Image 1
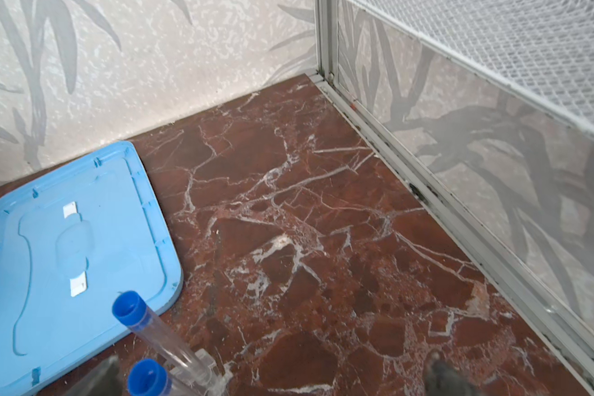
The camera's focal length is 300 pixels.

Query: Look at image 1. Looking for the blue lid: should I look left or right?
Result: Left.
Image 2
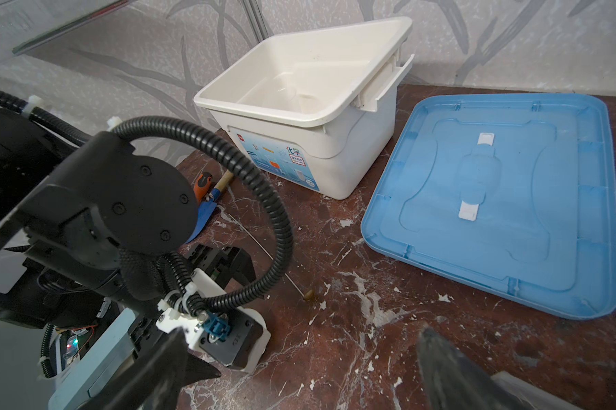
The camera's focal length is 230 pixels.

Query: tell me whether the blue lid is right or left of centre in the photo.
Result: Right.
